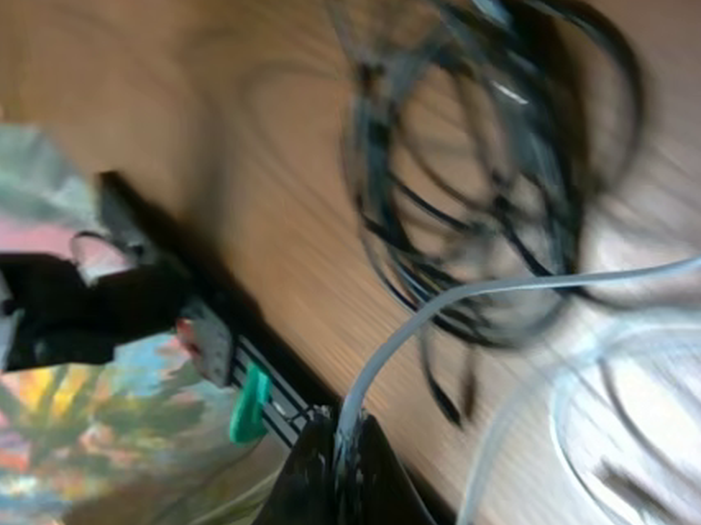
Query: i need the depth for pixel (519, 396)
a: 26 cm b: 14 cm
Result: a
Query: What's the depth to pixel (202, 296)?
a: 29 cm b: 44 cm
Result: b
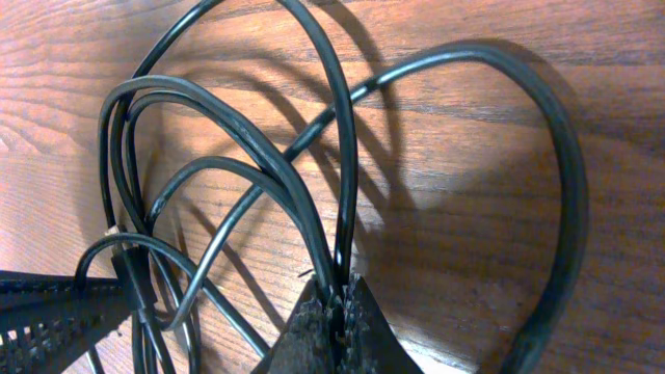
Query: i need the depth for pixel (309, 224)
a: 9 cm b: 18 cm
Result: a
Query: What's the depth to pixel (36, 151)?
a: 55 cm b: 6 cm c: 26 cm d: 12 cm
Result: c
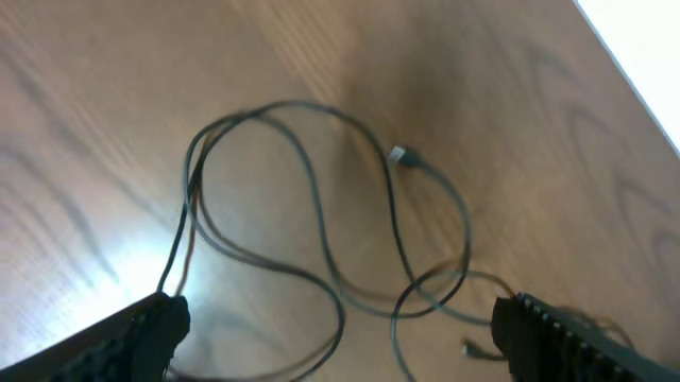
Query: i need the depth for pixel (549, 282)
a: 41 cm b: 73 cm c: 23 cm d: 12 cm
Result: a
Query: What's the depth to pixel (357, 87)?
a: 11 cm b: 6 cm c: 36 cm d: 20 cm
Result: c
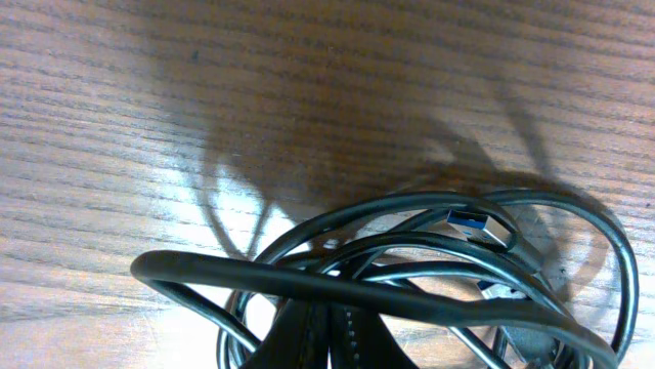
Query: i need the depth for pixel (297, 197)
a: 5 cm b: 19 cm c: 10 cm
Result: c
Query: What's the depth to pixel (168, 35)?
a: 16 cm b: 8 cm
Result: b
